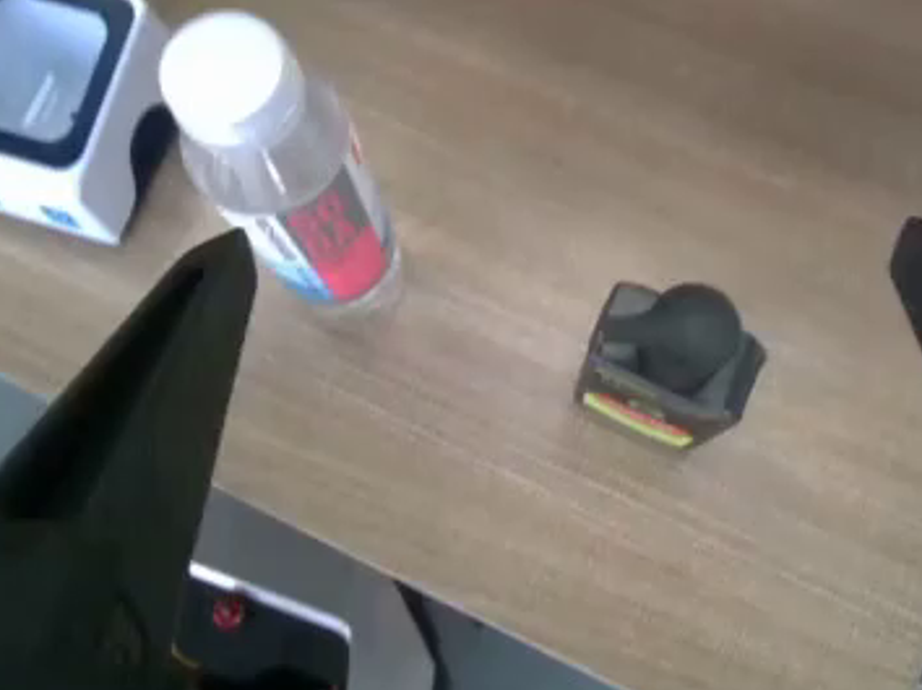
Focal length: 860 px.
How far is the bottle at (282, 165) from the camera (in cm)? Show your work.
Actual size ≈ 5.2 cm
Endpoints: (211, 201), (354, 130)
Size in the image = sqrt((354 - 211)^2 + (201 - 130)^2) = 160 px
Depth = focal length * actual size / size in the image = 860 * 5.2 / 160 = 27.9 cm
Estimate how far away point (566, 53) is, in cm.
47.8
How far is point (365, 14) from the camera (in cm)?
48.8
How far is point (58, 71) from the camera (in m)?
0.41
